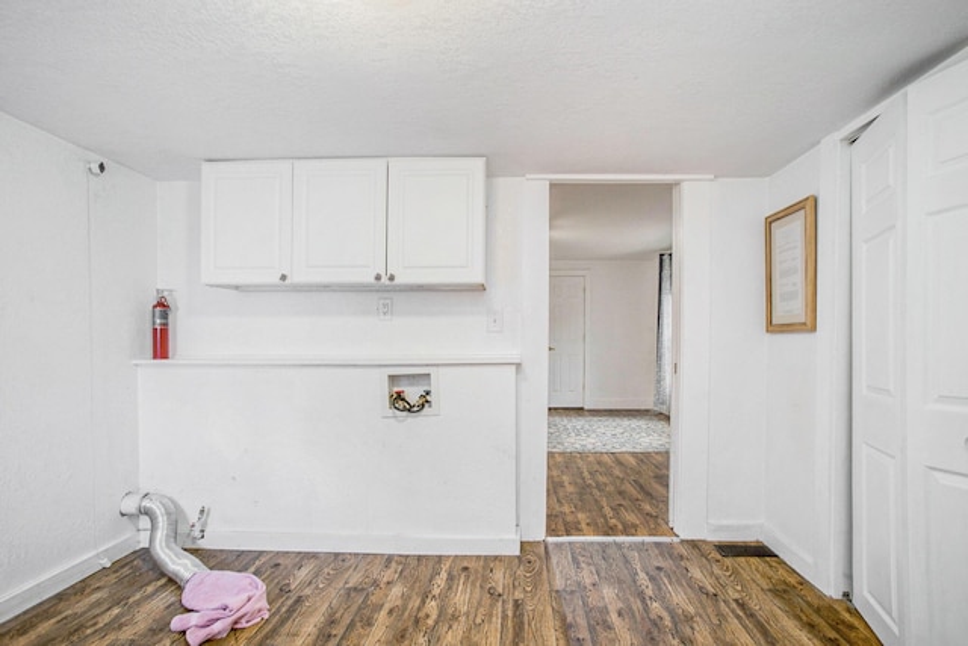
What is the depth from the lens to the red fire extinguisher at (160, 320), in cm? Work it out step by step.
Edge pixels: (161, 290), (161, 360)
Real span parallel to the image plane ≈ 39.6 cm
Apparent span = 360 - 290 = 70 px
Focal length ≈ 470 px
Distance = focal length * real span / apparent span = 470 * 39.6 / 70 = 265.9 cm
